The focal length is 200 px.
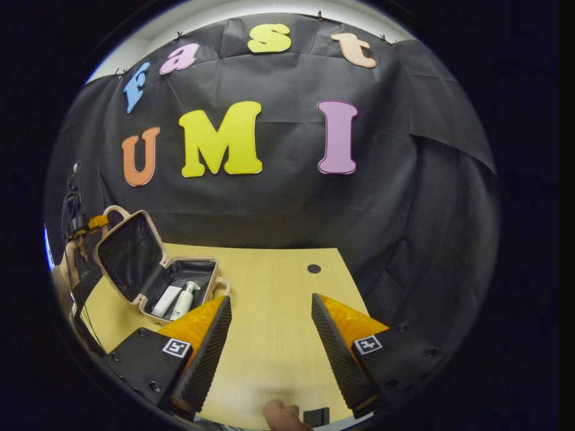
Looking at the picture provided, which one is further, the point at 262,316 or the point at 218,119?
the point at 218,119

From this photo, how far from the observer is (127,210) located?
0.809 meters

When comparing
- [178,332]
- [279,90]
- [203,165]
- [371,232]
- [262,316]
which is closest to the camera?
[178,332]

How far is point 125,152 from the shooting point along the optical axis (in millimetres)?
675

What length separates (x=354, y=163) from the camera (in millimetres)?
662

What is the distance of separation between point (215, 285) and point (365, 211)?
679 millimetres

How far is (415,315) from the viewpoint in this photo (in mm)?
691

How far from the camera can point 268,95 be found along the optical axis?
1.873 ft

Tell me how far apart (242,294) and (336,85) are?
0.942 metres

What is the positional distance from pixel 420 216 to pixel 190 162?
1.099 m

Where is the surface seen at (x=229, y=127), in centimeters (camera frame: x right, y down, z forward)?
(-20.9, -37.7, 60.9)

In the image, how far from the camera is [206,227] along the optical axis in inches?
31.17

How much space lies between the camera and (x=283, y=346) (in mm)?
379

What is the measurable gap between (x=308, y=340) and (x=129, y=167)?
1170 millimetres

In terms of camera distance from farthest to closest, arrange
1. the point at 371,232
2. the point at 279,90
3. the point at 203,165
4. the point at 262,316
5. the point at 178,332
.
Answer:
the point at 371,232, the point at 203,165, the point at 279,90, the point at 262,316, the point at 178,332

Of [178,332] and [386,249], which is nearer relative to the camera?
[178,332]

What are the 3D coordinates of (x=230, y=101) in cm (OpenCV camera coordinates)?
(-20.8, -50.0, 57.3)

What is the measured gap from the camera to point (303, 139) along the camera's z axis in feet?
2.039

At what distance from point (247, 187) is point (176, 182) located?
1.136 ft

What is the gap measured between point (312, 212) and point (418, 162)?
1.984ft

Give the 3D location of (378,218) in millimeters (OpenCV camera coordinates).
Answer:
(417, 15, 787)

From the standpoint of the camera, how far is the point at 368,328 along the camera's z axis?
0.085 meters

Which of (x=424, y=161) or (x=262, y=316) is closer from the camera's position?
(x=262, y=316)
